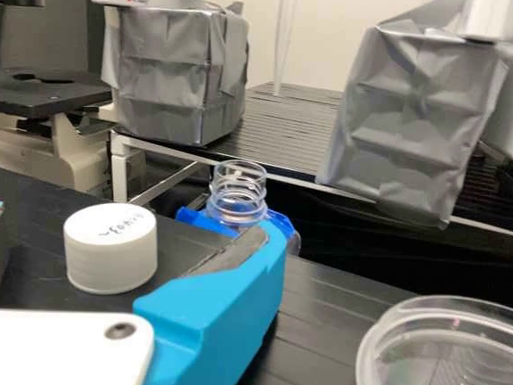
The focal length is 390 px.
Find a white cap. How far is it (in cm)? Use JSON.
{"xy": [109, 238], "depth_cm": 16.5}
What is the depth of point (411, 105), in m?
0.253
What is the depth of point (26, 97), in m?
0.381
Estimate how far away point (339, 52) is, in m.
0.781
